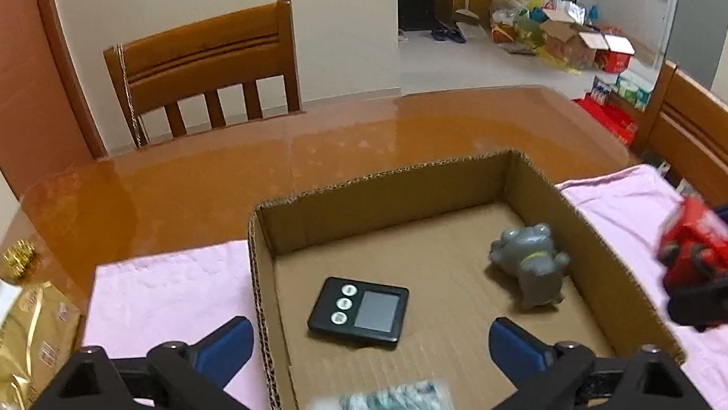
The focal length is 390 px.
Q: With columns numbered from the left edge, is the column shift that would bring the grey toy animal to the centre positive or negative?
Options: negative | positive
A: negative
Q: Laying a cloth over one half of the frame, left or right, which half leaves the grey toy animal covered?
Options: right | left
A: right
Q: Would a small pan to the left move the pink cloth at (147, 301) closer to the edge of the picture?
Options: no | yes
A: no
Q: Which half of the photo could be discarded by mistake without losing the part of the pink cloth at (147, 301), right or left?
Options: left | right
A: right
